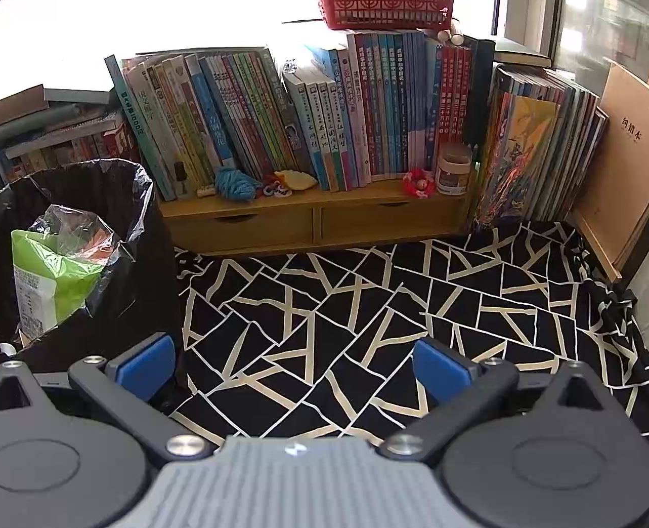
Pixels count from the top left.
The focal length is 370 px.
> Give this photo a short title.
Books beside a patterned black cloth
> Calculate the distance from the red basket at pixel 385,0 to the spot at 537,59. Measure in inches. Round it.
10 inches
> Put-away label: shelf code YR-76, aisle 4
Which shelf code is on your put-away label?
The shelf code is YR-76.
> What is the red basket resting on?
The red basket is on top of the row of books.
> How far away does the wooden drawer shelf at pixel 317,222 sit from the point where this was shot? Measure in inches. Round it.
22 inches
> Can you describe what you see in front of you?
Rows of books stand on a low wooden unit with drawers, with a black cloth with white and gold lines in front and a black-lined bin holding a green and clear wrapper on the left.
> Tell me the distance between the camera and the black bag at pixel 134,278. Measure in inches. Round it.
9 inches
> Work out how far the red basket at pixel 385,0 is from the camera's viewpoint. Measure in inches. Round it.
16 inches
